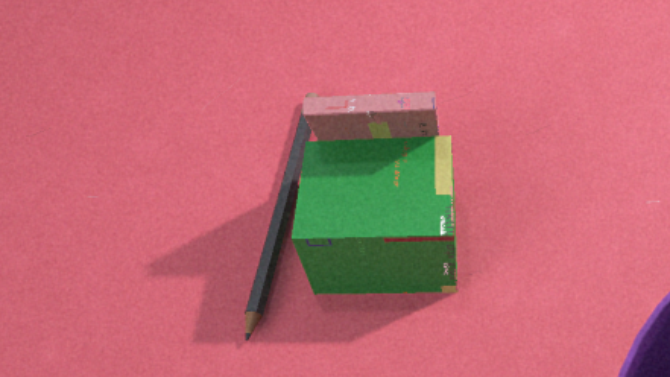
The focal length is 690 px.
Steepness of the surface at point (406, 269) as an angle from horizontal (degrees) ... 90 degrees
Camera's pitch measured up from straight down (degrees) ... 37 degrees
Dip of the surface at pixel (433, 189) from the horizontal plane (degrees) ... 0 degrees
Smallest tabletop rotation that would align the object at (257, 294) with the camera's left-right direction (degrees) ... 80 degrees
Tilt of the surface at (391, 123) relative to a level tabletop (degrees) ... 72 degrees
